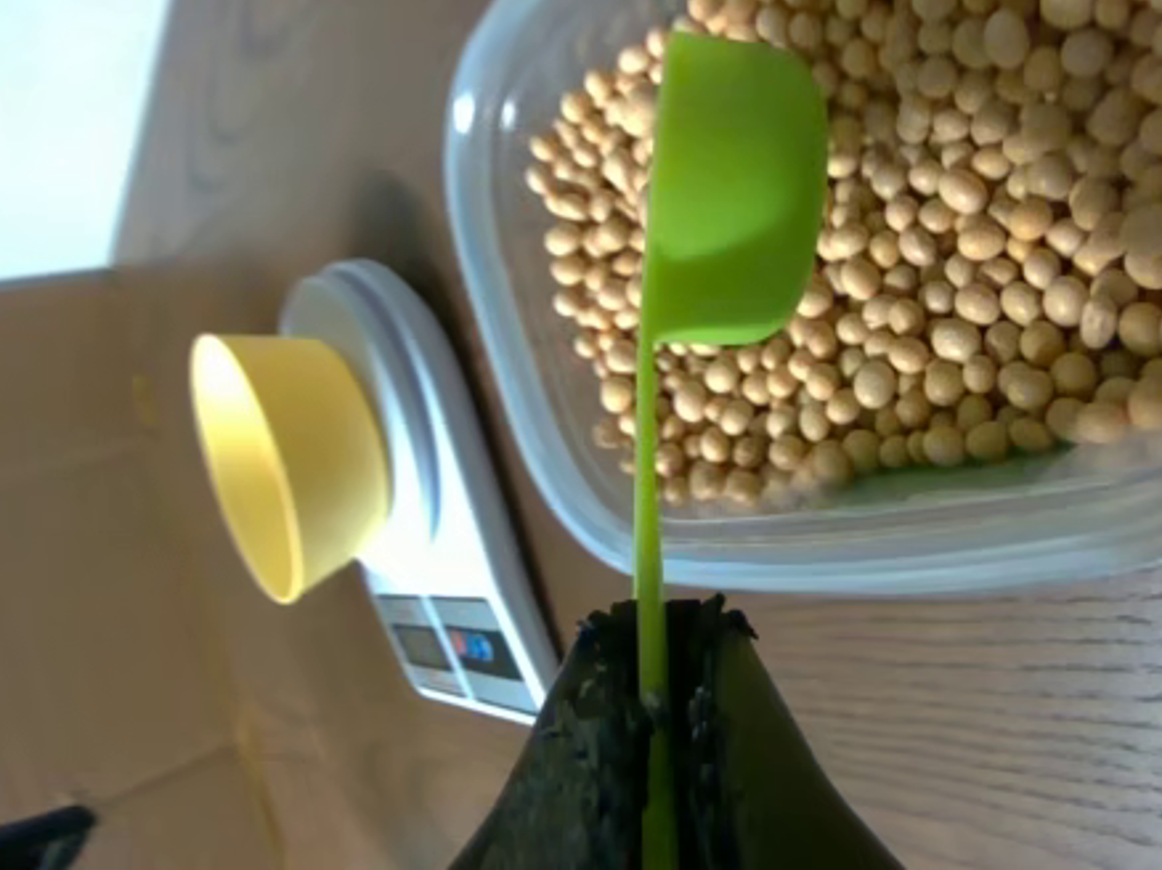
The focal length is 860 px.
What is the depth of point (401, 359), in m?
0.349
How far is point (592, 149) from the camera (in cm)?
18.1
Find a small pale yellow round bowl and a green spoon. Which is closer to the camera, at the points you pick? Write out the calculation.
Small pale yellow round bowl: pixel (290, 441), depth ≈ 32.4 cm
Green spoon: pixel (738, 128), depth ≈ 11.9 cm
Comparison: 11.9 < 32.4
Closer: green spoon
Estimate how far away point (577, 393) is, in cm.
19.1
